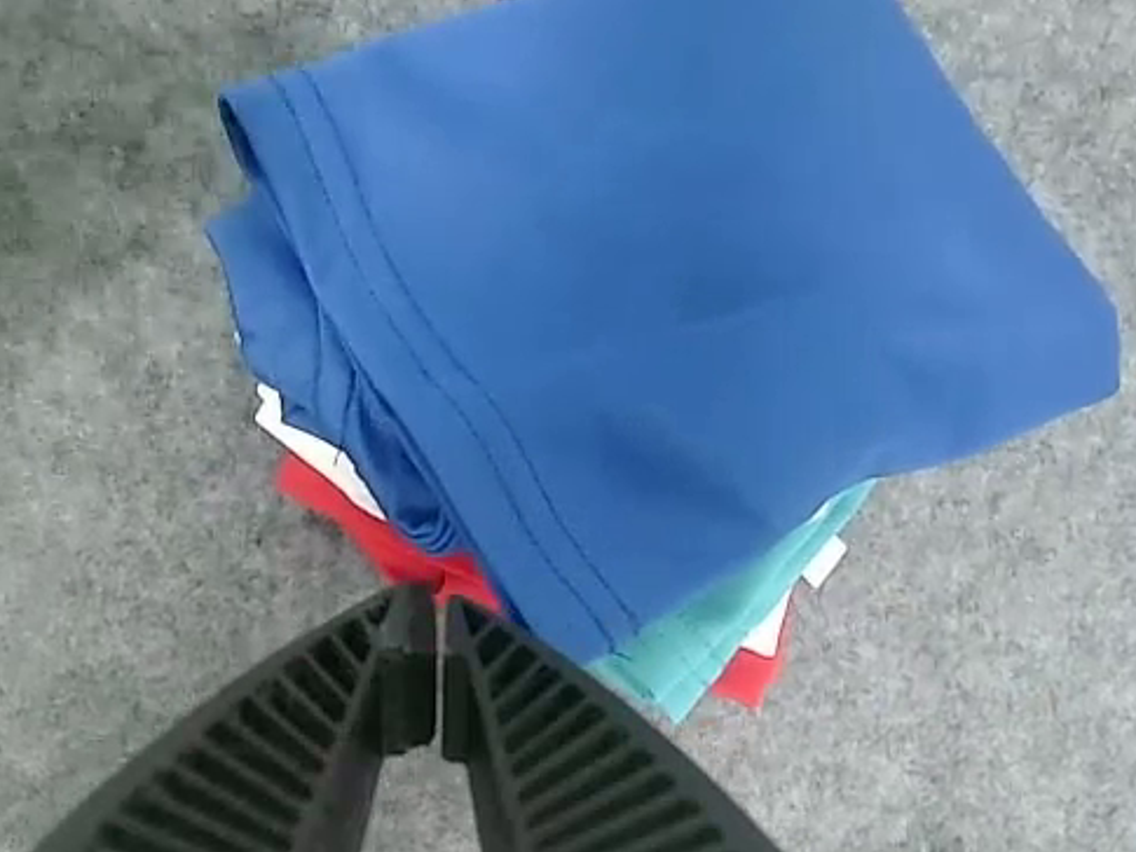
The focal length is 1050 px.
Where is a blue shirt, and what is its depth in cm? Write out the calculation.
Position in the image: (671, 279)
Opposite edges: (310, 427), (956, 95)
Size in pixels = √((956 - 310)² + (427 - 95)²) = 726 px
Physical size ≈ 16.8 cm
Distance from the camera = focal length × physical size / size in pixels = 1050 × 16.8 / 726 = 24.3 cm
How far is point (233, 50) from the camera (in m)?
0.279
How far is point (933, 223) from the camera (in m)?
0.239
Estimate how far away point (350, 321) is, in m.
0.218
